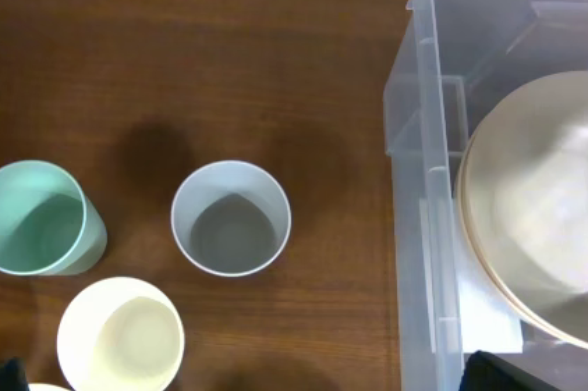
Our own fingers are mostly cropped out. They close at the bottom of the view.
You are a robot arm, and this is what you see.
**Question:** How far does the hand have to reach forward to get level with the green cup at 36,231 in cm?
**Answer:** 25.0 centimetres along the approach axis.

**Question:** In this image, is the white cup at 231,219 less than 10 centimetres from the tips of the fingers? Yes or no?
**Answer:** no

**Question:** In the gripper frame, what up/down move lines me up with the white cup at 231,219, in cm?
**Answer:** The up/down move of the end effector in its own frame that lines it up with the white cup at 231,219 is 9.3 centimetres down.

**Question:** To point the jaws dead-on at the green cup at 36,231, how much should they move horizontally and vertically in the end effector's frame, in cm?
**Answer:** The in-plane displacement from the gripper axis to the green cup at 36,231 amounts to 17.2 centimetres to the left and 9.6 centimetres down.

